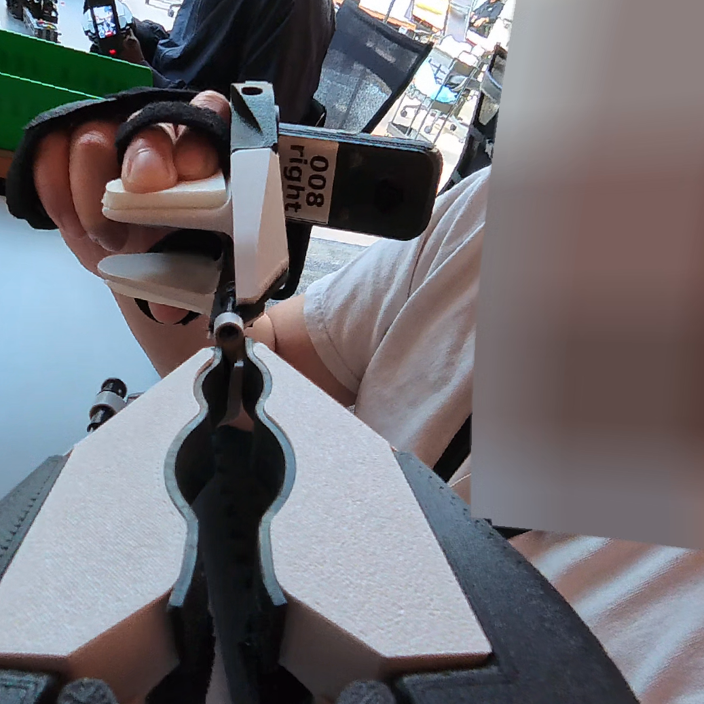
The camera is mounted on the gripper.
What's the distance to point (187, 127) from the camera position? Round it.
18 cm, roughly.
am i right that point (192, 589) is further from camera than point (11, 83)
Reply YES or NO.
NO
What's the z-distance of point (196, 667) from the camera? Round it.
34 cm.
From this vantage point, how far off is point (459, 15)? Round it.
That's 482 cm.
